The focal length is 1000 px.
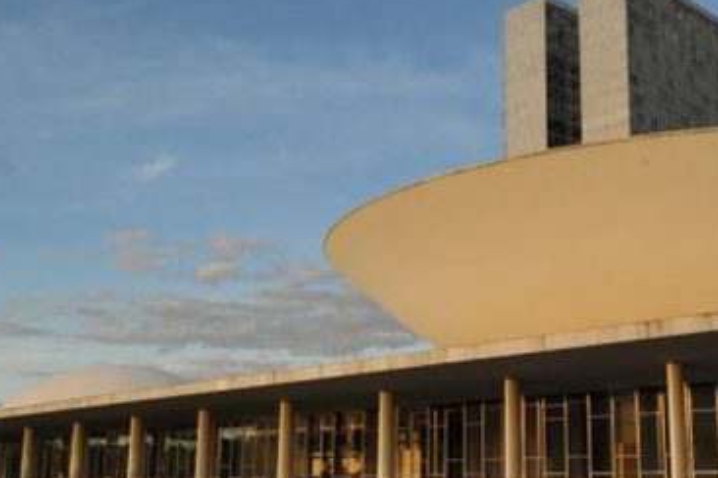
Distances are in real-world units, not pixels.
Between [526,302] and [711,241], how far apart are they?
853 centimetres

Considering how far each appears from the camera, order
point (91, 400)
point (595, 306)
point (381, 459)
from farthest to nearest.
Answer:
point (91, 400)
point (381, 459)
point (595, 306)

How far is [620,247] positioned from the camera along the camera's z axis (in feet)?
119

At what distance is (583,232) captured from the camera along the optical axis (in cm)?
3681

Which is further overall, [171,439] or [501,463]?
[171,439]

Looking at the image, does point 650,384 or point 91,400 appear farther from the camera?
point 91,400

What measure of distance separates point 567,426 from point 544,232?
10.4m

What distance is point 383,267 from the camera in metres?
45.8

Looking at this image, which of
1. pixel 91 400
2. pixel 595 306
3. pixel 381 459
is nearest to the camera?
pixel 595 306

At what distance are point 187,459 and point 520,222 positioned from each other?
38915mm

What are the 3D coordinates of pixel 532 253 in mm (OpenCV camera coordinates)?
(6805, 574, 38659)

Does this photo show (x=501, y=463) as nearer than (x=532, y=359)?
No

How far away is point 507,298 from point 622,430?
7722mm

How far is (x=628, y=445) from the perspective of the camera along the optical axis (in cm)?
4095

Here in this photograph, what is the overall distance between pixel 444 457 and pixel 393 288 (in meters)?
9.27

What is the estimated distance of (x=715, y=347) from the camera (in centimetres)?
3105

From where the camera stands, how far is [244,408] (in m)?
57.9

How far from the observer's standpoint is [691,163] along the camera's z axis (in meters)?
33.5

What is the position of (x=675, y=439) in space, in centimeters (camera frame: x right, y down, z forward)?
(1103, 702, 3350)

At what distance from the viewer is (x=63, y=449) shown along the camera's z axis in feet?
262

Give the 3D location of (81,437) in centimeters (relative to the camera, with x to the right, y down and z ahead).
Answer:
(-1898, 1393, 7252)

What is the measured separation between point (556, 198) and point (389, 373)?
31.9 ft

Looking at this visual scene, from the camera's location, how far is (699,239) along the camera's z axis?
3453 centimetres
